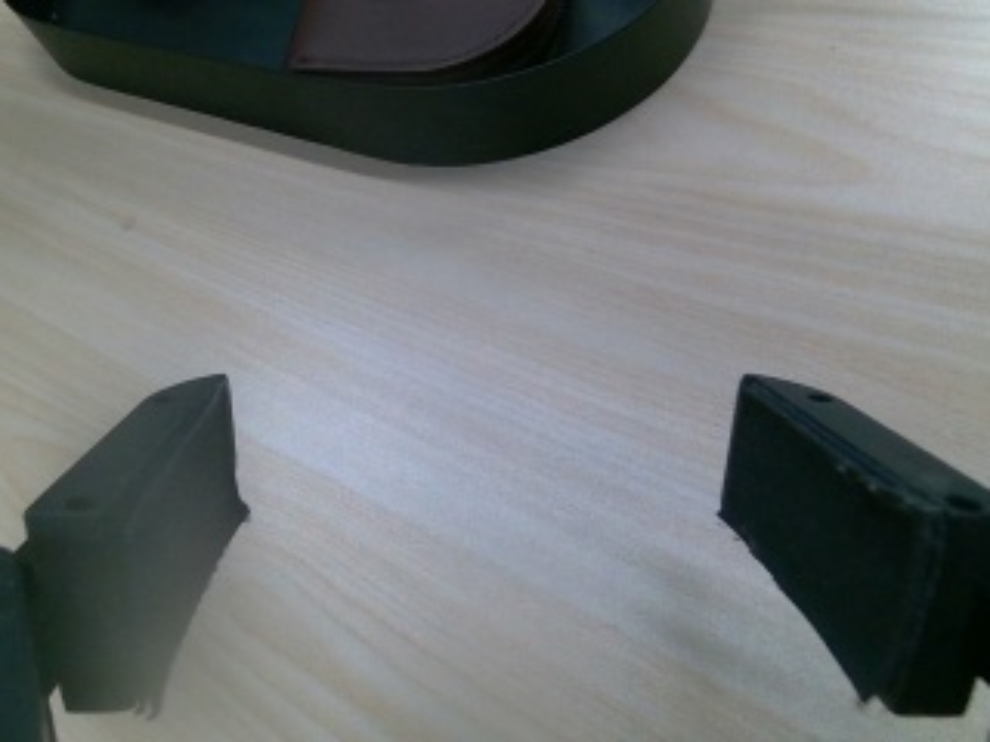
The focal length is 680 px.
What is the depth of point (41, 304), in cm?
22.0
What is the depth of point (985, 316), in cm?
14.7
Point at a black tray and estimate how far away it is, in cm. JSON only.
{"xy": [527, 115], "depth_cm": 18.6}
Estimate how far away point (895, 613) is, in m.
0.067
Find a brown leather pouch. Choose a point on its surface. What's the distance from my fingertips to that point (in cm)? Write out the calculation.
Where the fingertips would meet: pixel (472, 409), depth ≈ 11.2 cm
Brown leather pouch: pixel (403, 38), depth ≈ 19.5 cm
Ahead = object depth - fingertip depth = 19.5 - 11.2 = 8.3 cm
Right of the fingertips ≈ -1.3 cm
Down from the fingertips ≈ -10.3 cm
Total distance = sqrt(ahead^2 + right^2 + down^2) = sqrt(8.3^2 + (-1.3)^2 + (-10.3)^2) = 13.3 cm
